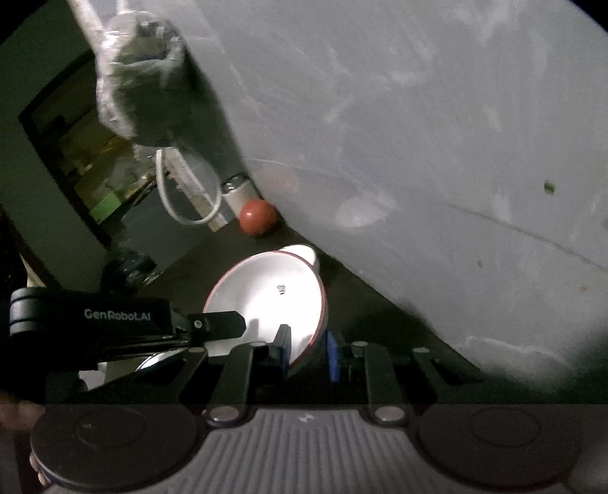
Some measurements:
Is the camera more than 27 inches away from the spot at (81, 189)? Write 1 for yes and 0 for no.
1
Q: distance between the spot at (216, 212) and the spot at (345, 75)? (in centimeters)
74.8
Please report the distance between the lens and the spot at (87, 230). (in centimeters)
162.2
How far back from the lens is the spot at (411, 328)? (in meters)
0.250
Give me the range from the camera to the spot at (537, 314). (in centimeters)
10.2
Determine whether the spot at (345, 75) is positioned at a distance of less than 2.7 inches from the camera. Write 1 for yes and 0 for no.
0
